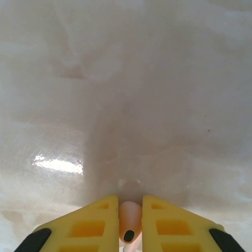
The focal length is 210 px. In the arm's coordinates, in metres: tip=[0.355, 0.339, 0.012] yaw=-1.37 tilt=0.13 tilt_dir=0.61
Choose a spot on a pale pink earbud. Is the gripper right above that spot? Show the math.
Pale pink earbud: at (129, 220)
Spot straight below the gripper: (131, 206)
Gap right in the picture: about 0.000 m
Gap up in the picture: about -0.002 m
Picture right, in the arm's axes = (cos(yaw), sin(yaw)) = (cos(-1.37), sin(-1.37)) = (0.199, -0.980)
Picture up, in the arm's axes = (-sin(yaw), cos(yaw)) = (0.980, 0.199)
Move = gap right * picture right + gap up * picture up = 0.000 * (0.199, -0.980) + (-0.002) * (0.980, 0.199) = (-0.002, 0.000) m
New position = tip + move = (0.355, 0.339) + (-0.002, 0.000) = (0.353, 0.339) m
Length of the move = sqrt((-0.002)^2 + 0.000^2) = 0.002 m
Lined up (within 0.02 m)? 0.002 < 0.02, so yes
